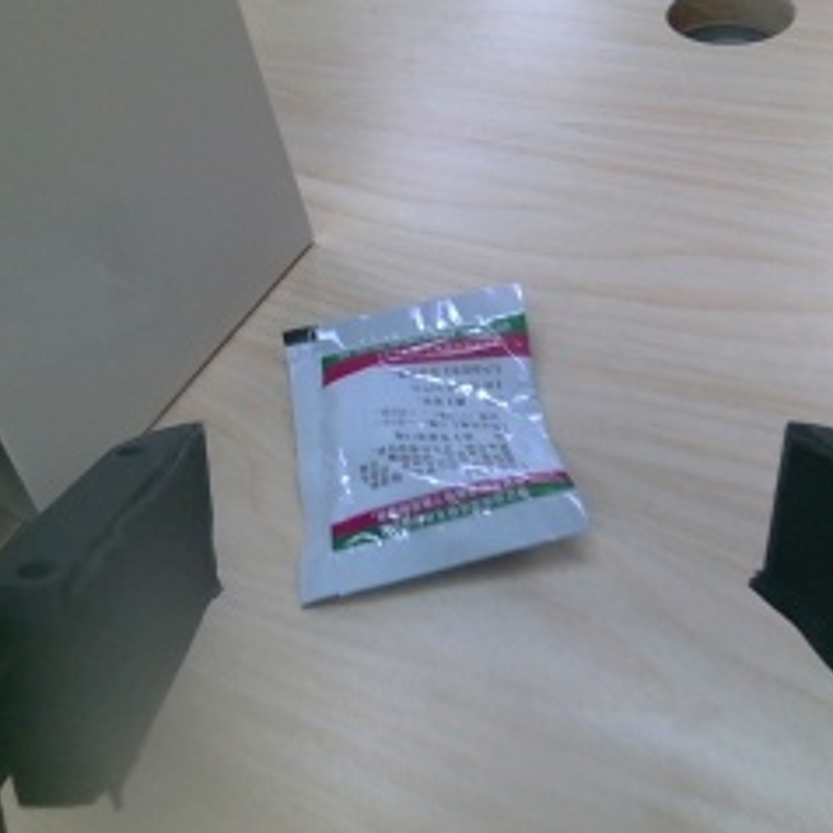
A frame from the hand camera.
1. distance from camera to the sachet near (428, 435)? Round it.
19 cm or so.
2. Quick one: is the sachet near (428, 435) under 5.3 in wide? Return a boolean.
True
